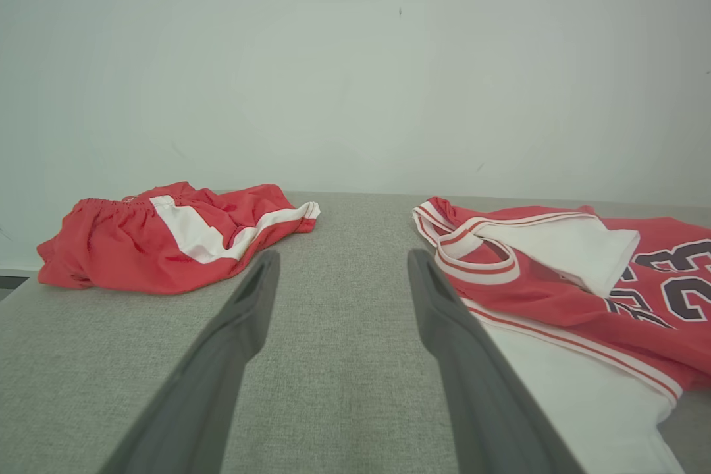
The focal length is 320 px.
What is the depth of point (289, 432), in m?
0.174
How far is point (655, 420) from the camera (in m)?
0.170
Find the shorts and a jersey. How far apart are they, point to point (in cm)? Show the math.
Shorts: pixel (135, 244), depth ≈ 28.3 cm
Jersey: pixel (576, 309), depth ≈ 22.0 cm
Offset in the image plane ≈ 35.1 cm
Depth offset = 28.3 - 22.0 = 6.3 cm
Total distance = √(offset in the image plane² + depth offset²) = √(35.1² + 6.3²) = 35.7 cm
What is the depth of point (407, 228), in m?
0.348
